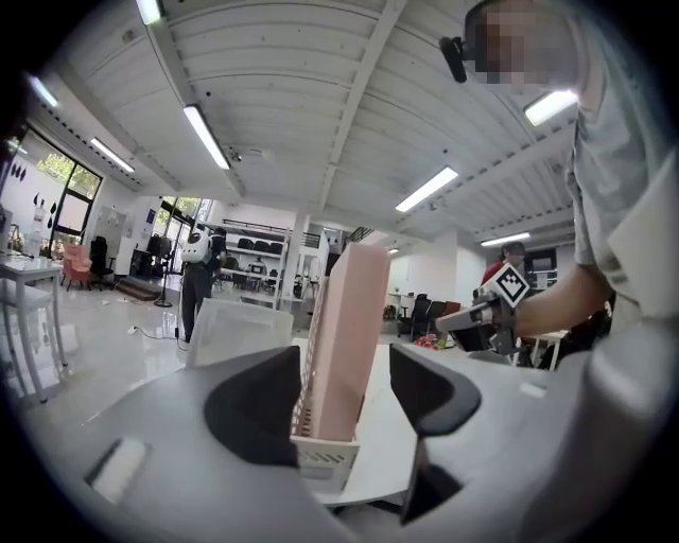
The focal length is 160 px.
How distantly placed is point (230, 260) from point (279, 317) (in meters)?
2.87

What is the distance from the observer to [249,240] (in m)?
2.85

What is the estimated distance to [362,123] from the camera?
147.1 cm

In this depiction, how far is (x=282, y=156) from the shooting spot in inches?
83.82

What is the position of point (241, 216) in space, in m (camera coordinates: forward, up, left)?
(7.436, 2.760, 5.412)

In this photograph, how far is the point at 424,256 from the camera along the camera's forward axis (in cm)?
440.0

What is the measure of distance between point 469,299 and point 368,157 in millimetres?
4171

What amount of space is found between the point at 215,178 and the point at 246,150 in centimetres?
140.0

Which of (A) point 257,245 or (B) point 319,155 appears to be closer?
(B) point 319,155

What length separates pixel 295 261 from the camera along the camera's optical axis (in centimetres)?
344.2

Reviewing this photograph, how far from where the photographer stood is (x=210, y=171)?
235.5 cm

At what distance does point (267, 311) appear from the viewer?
2.153 ft

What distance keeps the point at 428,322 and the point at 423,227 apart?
2495 millimetres

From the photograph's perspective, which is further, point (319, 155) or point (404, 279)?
point (404, 279)

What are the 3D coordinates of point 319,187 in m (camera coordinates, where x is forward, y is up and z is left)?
(2.919, 1.604, 0.460)

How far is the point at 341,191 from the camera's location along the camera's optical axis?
300.2cm

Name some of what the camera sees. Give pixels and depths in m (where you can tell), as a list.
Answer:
- pink folder (347,340)
- white marbled table (383,447)
- loaded file holder (321,462)
- white chair (239,331): 0.583 m
- person (197,279): 1.533 m

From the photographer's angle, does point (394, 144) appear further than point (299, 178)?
No
